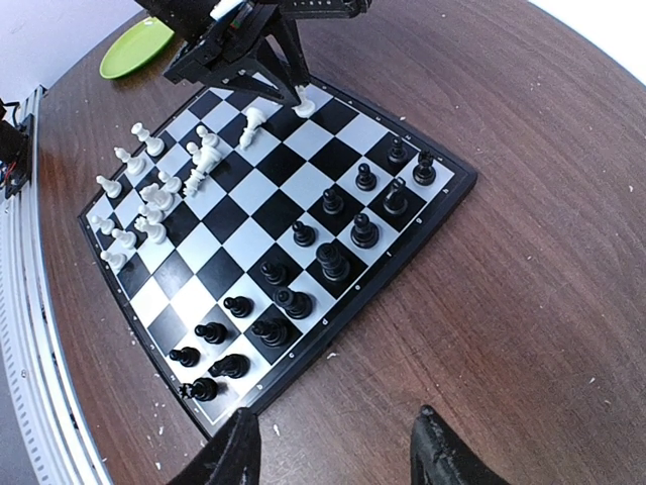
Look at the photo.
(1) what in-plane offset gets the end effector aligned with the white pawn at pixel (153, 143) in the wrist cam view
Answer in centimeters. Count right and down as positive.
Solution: [-17.7, -5.3]
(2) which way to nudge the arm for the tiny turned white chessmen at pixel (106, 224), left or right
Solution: left
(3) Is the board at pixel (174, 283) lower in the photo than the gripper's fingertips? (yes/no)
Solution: No
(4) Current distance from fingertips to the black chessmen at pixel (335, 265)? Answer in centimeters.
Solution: 12.3
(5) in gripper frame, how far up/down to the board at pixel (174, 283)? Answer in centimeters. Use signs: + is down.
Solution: 4.7
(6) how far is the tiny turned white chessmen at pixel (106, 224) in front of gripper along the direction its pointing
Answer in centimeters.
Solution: 20.1
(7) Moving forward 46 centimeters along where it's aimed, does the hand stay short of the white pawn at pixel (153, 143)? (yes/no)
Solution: No
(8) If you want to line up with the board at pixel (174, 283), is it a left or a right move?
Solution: left
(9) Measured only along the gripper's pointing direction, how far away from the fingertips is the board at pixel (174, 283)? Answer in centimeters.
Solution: 15.6
